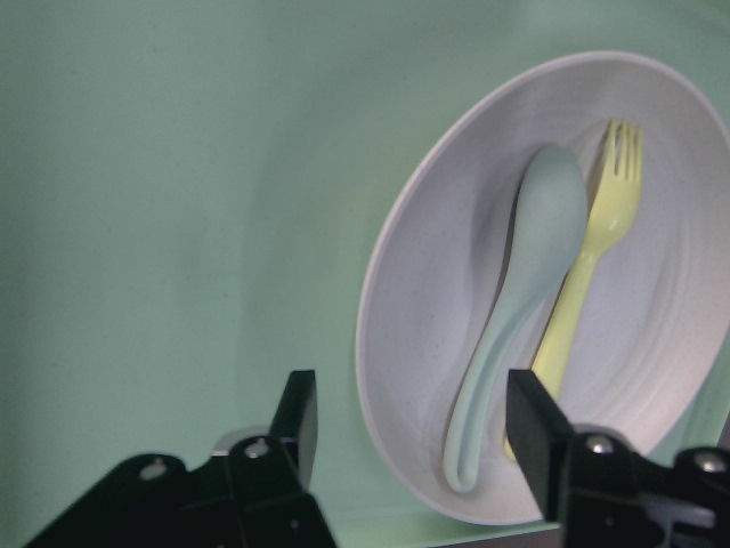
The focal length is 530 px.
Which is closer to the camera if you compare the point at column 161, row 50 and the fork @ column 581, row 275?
The point at column 161, row 50 is closer to the camera.
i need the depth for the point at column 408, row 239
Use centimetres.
19.1 centimetres, roughly.
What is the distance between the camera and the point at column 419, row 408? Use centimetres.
Depth: 22.7 centimetres.
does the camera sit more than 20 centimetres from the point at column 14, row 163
no
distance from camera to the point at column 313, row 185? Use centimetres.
About 18.4 centimetres from the camera.
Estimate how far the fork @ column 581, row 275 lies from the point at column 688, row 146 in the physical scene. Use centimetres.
It comes to 7.1 centimetres.
